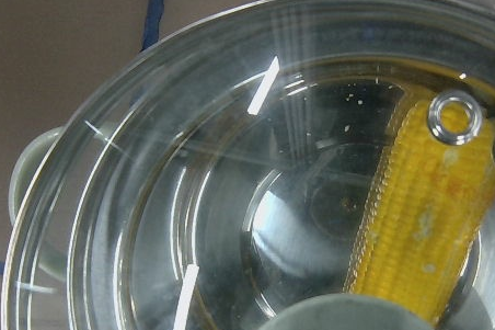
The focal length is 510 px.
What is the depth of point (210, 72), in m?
0.181
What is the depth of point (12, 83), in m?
0.325
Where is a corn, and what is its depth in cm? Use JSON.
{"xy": [434, 188], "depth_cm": 22.8}
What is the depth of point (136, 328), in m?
0.217
